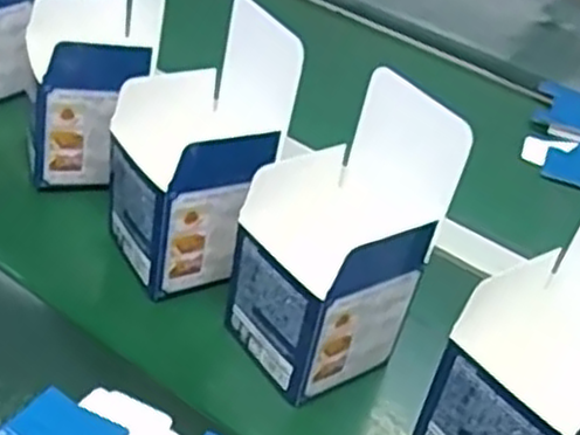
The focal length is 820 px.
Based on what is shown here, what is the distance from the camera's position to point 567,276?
461 mm

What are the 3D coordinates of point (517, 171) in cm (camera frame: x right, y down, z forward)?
(20.1, -4.1, 73.9)

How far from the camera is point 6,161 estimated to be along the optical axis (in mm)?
674

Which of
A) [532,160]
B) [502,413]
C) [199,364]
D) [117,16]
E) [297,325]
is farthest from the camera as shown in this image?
[532,160]

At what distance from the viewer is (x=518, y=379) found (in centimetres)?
44.3

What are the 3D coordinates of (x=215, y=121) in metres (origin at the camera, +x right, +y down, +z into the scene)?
(-0.053, -0.069, 0.587)

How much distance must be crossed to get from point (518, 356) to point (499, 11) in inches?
25.75

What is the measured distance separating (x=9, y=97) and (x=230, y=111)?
220 mm

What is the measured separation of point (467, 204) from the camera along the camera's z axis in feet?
2.23

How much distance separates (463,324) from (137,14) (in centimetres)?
35.3

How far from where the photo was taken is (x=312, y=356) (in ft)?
1.59

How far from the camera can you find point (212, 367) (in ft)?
1.82

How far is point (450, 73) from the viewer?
2.707ft

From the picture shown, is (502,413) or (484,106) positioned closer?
(502,413)

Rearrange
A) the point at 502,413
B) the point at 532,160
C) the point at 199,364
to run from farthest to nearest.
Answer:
the point at 532,160 > the point at 199,364 > the point at 502,413

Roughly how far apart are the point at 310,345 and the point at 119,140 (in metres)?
0.19

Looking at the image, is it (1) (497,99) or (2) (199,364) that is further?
(1) (497,99)

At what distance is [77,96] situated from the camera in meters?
0.58

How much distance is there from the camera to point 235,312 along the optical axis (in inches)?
20.97

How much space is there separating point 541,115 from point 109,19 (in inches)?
16.44

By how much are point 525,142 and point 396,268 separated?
33.6 cm

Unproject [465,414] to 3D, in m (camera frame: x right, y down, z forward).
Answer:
(0.097, 0.109, 0.460)
